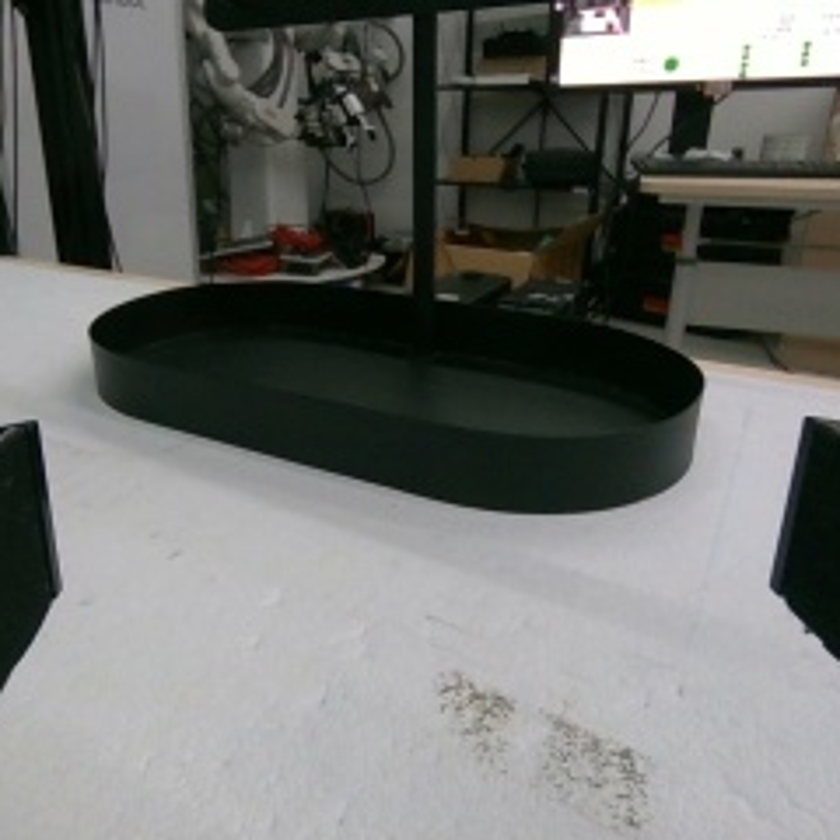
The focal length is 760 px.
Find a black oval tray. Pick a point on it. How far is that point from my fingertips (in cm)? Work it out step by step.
Where the fingertips would meet: pixel (392, 463), depth: about 11.2 cm
Black oval tray: pixel (397, 449), depth: about 27.7 cm
Ahead = object depth - fingertip depth = 27.7 - 11.2 = 16.5 cm
Right of the fingertips: about 1.5 cm
Down from the fingertips: about 0.5 cm
Distance = sqrt(ahead^2 + right^2 + down^2) = sqrt(16.5^2 + 1.5^2 + 0.5^2) = 16.6 cm
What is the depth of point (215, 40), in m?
2.814
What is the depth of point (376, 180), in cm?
356.9
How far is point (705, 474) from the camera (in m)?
0.293
